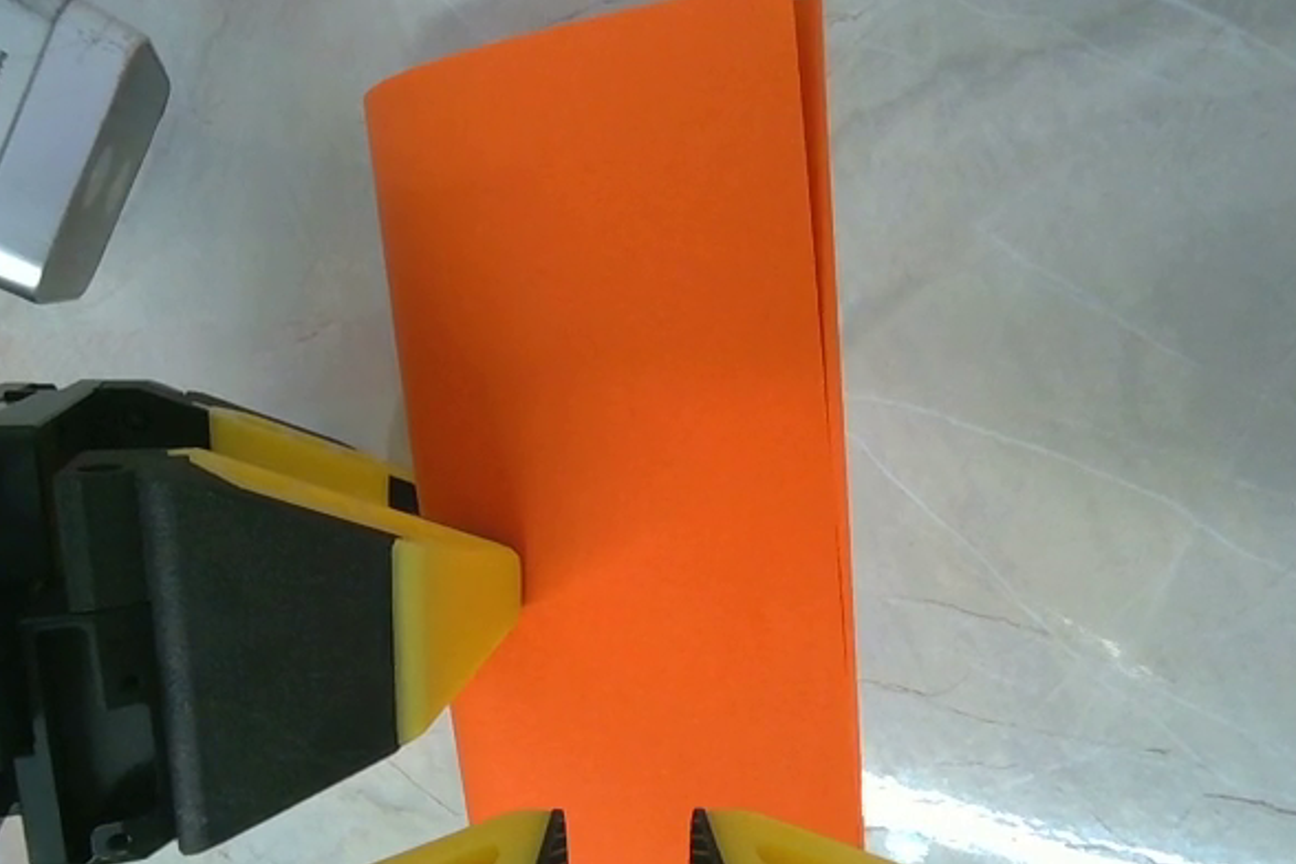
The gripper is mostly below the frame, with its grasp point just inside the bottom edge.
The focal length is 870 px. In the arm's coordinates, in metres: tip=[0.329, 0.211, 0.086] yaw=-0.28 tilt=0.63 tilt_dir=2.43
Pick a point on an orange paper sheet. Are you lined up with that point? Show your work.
Orange paper sheet: at (607, 184)
Going straight down, the gripper lands at: (861, 649)
Gap right in the picture ≈ -0.044 m
Gap up in the picture ≈ 0.081 m
Picture right, in the arm's axes = (cos(yaw), sin(yaw)) = (cos(-0.28), sin(-0.28)) = (0.961, -0.276)
Picture up, in the arm's axes = (-sin(yaw), cos(yaw)) = (0.276, 0.961)
Move = gap right × picture right + gap up × picture up = -0.044 × (0.961, -0.276) + 0.081 × (0.276, 0.961) = (-0.020, 0.090) m
New position = tip + move = (0.329, 0.211) + (-0.020, 0.090) = (0.309, 0.301) m
Length of the move = √((-0.020)² + 0.090²) = 0.092 m
Lined up (within 0.02 m)? 0.092 ≥ 0.02, so no
